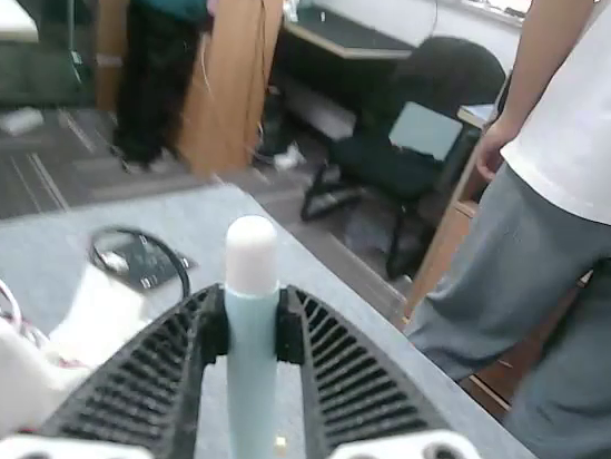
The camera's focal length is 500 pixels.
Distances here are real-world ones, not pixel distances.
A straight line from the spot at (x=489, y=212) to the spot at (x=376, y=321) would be 0.3 m long.
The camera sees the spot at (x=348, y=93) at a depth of 2.2 m.
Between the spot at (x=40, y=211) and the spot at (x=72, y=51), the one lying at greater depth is the spot at (x=72, y=51).
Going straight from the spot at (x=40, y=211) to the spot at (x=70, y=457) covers 1.7 m.
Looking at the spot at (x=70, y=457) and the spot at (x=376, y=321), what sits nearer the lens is the spot at (x=70, y=457).
